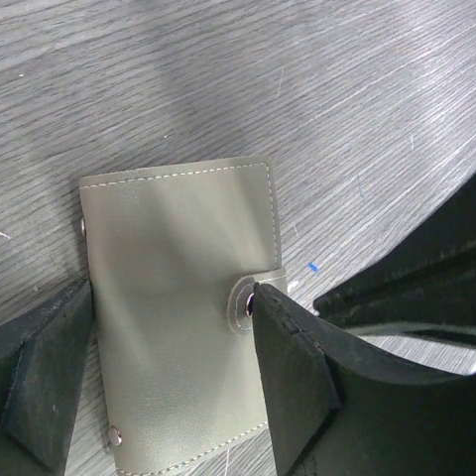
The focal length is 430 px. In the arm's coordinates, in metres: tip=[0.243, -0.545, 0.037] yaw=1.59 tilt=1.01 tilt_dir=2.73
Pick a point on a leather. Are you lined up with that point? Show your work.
Leather: pixel (178, 218)
Where the gripper would land if lowered straight down: (170, 292)
Error right in the picture ≈ -0.001 m
Error up in the picture ≈ 0.025 m
Picture right, in the arm's axes = (cos(yaw), sin(yaw)) = (cos(1.59), sin(1.59)) = (-0.019, 1.000)
Picture up, in the arm's axes = (-sin(yaw), cos(yaw)) = (-1.000, -0.019)
Move = error right × picture right + error up × picture up = -0.001 × (-0.019, 1.000) + 0.025 × (-1.000, -0.019) = (-0.025, -0.001) m
Goal = tip + move = (0.243, -0.545) + (-0.025, -0.001) = (0.218, -0.546) m
Distance to move = √((-0.025)² + (-0.001)²) = 0.025 m
Lined up (within 0.02 m)? 0.025 ≥ 0.02, so no
